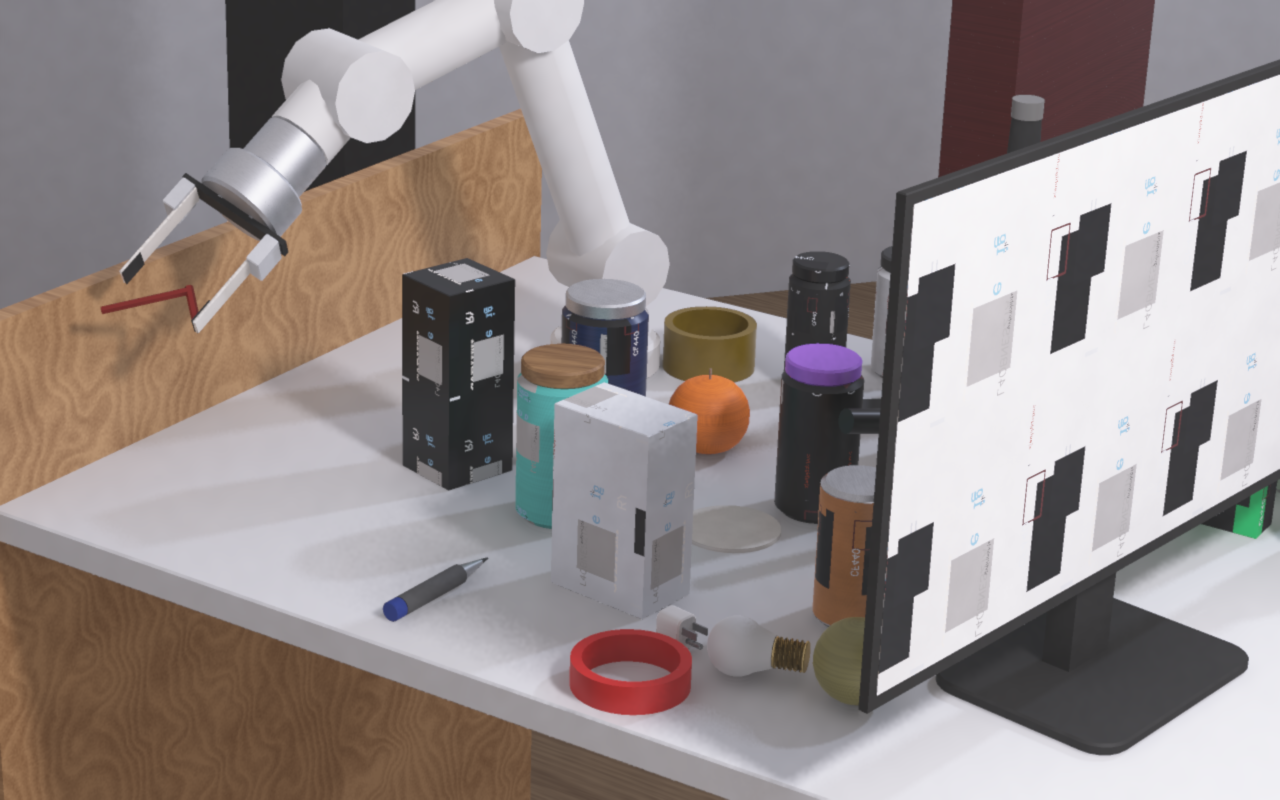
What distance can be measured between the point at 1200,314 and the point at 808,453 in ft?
1.304

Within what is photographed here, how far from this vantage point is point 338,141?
2305mm

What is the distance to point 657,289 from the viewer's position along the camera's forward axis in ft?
8.369

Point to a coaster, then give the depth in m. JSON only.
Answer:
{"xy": [734, 529], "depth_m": 2.252}

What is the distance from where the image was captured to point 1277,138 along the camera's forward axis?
78.96 inches

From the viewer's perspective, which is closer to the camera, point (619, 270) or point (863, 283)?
point (619, 270)

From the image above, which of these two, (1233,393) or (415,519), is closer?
(1233,393)

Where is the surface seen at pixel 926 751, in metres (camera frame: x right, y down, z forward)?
(0.212, 0.260, 1.920)

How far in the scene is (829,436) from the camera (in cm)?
224.0

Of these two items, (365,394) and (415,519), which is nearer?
(415,519)

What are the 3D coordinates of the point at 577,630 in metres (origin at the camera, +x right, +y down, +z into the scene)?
(-0.050, 0.184, 2.079)

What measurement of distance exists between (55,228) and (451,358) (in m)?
2.770

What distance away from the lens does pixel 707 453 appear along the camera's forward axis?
2.395m

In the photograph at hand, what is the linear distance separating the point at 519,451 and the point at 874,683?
545 mm

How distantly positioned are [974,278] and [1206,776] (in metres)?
0.436

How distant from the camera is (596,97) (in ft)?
16.880

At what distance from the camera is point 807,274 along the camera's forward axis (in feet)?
8.200

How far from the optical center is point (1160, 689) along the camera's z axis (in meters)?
1.999
